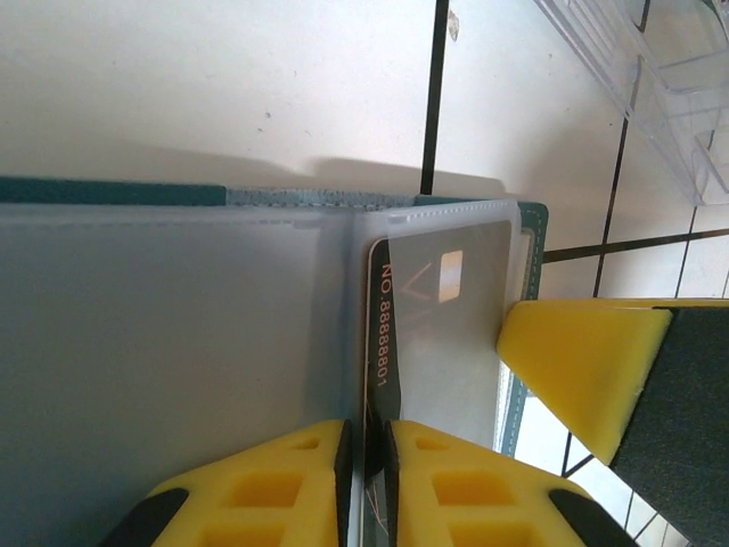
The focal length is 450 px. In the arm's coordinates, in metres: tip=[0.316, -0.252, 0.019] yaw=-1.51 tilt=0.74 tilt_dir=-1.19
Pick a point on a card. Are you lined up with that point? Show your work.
Card: pixel (444, 331)
Spot straight below the gripper: (363, 436)
Offset right in the image ≈ 0.030 m
Offset up in the image ≈ 0.015 m
Image right, in the arm's axes = (cos(yaw), sin(yaw)) = (cos(-1.51), sin(-1.51)) = (0.061, -0.998)
Image up, in the arm's axes = (-sin(yaw), cos(yaw)) = (0.998, 0.061)
Move = offset right · image right + offset up · image up = 0.030 · (0.061, -0.998) + 0.015 · (0.998, 0.061) = (0.017, -0.029) m
Goal = tip + move = (0.316, -0.252) + (0.017, -0.029) = (0.333, -0.281) m
Length of the move = √(0.017² + (-0.029)²) = 0.034 m
Lined up (within 0.02 m)? 0.034 ≥ 0.02, so no
